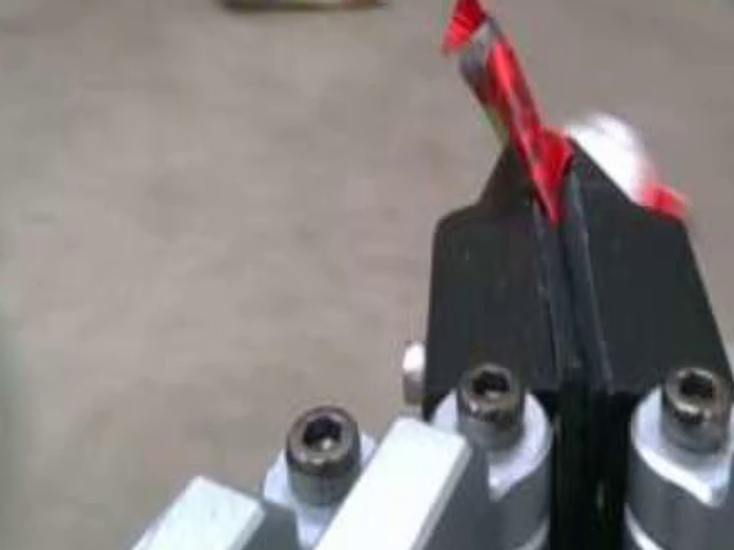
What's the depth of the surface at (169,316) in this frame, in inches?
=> approximately 28.8 in
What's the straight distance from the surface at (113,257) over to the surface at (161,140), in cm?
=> approximately 14.6 cm
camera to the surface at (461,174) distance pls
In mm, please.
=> approximately 863 mm
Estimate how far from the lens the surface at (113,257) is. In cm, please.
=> approximately 77.9 cm
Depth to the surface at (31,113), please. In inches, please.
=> approximately 35.6 in
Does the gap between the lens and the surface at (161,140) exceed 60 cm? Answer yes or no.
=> yes
